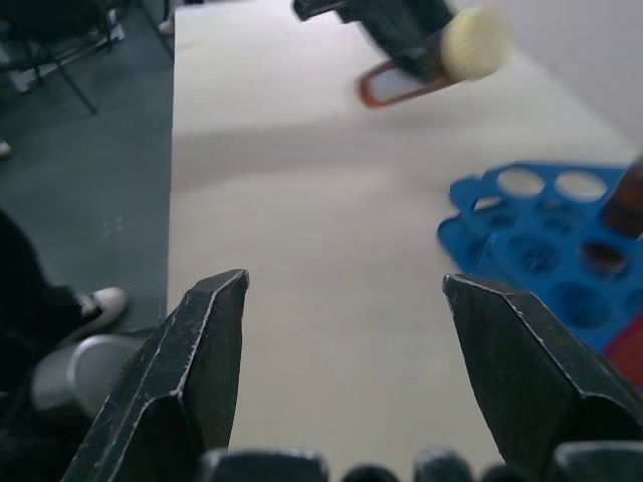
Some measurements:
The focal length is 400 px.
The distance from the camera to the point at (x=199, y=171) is 14 inches.
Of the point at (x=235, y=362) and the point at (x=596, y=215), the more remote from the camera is the point at (x=596, y=215).
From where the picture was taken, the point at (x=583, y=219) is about 9 inches away.
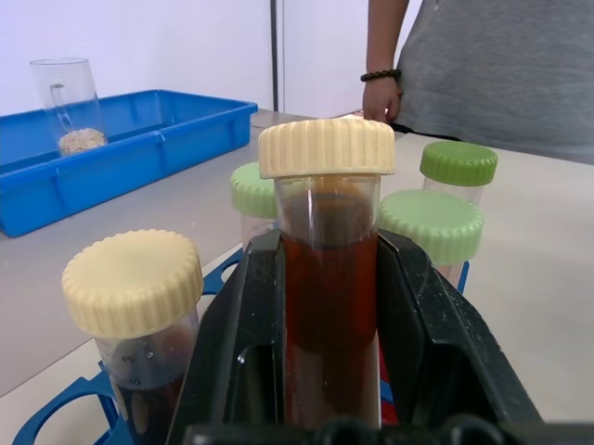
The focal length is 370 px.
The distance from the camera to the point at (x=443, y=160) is 7 inches.
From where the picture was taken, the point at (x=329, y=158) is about 3 inches away.
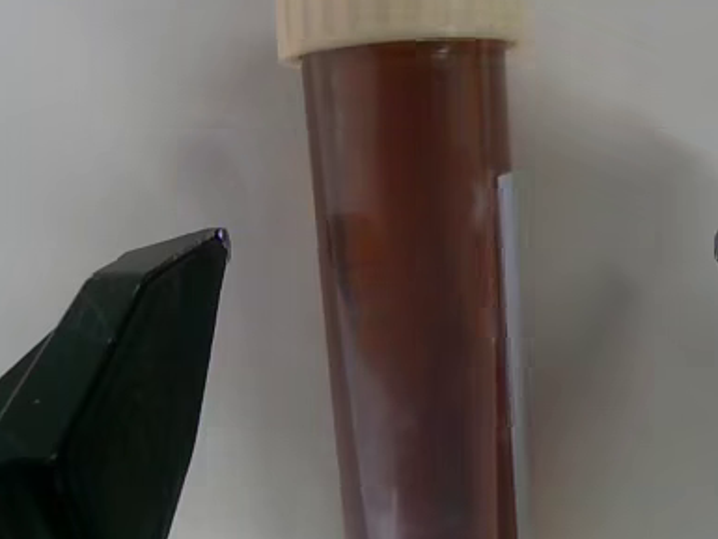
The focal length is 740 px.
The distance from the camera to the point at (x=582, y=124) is 4 inches.
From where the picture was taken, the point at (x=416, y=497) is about 4 inches away.
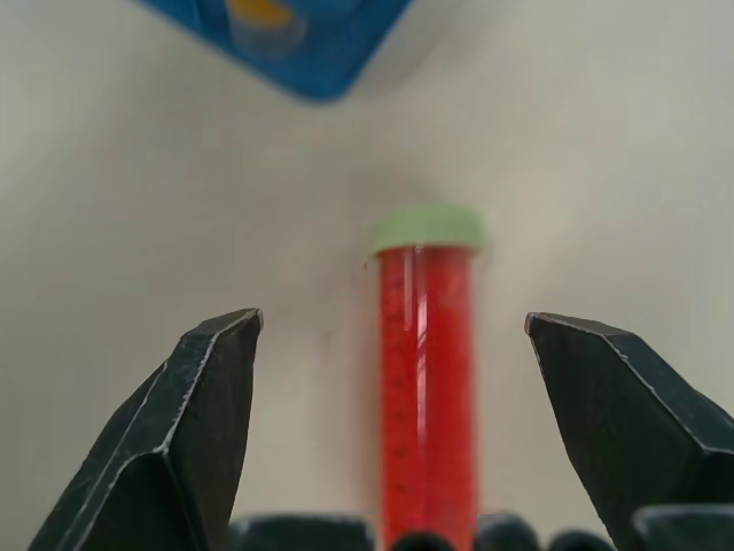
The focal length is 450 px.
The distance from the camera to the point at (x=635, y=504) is 3 inches.
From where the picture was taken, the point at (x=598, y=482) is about 3 inches away.
